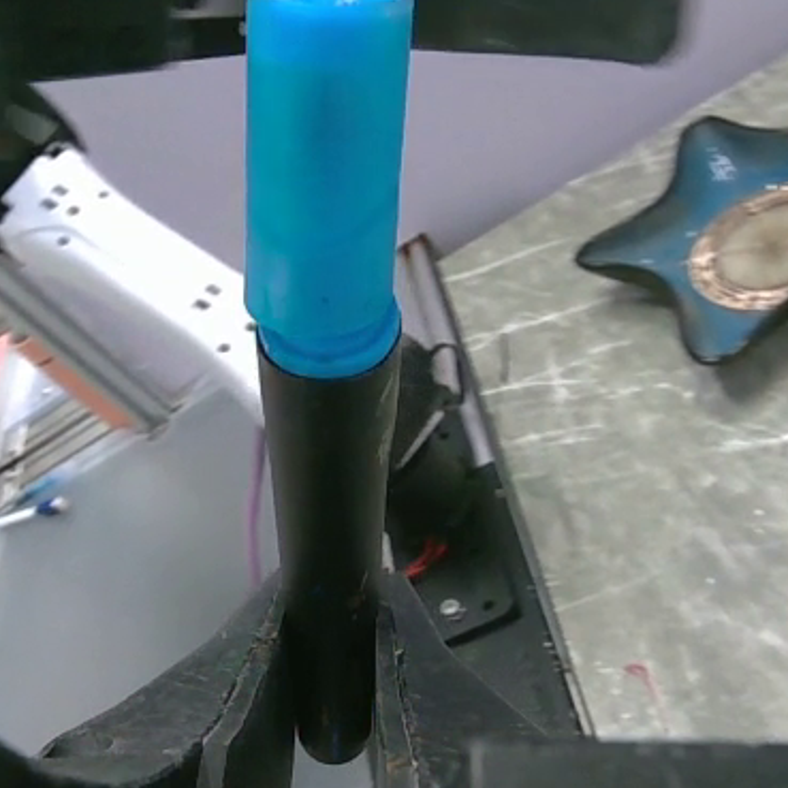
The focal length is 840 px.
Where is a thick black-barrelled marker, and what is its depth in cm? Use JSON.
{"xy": [329, 41], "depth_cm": 7.0}
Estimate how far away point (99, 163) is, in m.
0.65
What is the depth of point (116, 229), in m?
0.45
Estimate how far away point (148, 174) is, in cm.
65.9
